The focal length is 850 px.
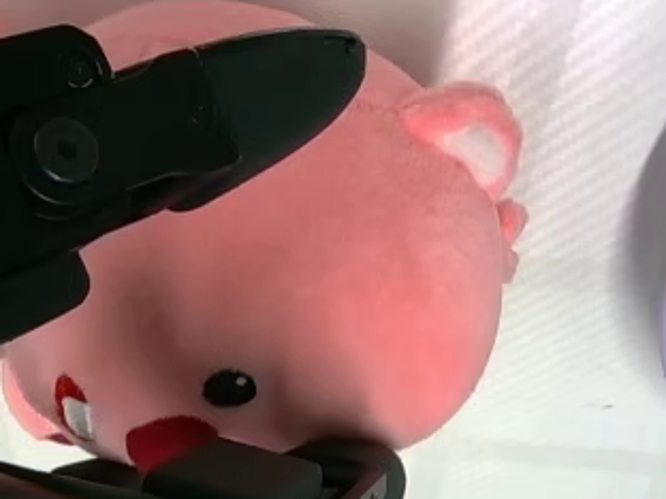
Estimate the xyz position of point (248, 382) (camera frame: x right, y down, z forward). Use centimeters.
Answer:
(-1.6, 2.5, 15.5)

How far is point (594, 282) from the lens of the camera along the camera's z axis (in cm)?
26.5

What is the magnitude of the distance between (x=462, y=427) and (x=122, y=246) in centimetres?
18.8

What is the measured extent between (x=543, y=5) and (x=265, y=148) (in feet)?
0.429

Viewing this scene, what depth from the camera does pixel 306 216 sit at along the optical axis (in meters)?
0.162

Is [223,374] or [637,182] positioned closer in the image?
[223,374]

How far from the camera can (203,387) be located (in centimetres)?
15.3

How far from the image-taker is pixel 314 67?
11.2 centimetres

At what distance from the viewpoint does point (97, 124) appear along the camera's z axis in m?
0.089

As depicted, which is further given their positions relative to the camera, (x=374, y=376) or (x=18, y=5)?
(x=18, y=5)

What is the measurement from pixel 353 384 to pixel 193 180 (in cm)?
7.5

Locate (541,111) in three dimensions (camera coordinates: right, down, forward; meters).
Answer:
(0.054, -0.035, 0.232)

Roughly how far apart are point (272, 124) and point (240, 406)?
0.213 ft

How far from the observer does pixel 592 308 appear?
27.2cm

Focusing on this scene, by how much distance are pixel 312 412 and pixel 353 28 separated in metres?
0.106

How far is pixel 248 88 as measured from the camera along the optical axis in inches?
4.10

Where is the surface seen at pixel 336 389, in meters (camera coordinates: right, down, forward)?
(0.000, 0.027, 0.160)

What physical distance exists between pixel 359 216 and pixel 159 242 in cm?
3.9

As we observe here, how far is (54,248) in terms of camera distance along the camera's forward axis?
87mm

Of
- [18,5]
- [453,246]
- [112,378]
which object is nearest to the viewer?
[112,378]

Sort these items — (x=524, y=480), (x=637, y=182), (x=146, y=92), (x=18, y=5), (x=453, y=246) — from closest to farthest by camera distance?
(x=146, y=92), (x=453, y=246), (x=18, y=5), (x=637, y=182), (x=524, y=480)

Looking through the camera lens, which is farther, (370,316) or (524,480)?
(524,480)

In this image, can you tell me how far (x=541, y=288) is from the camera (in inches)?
10.55
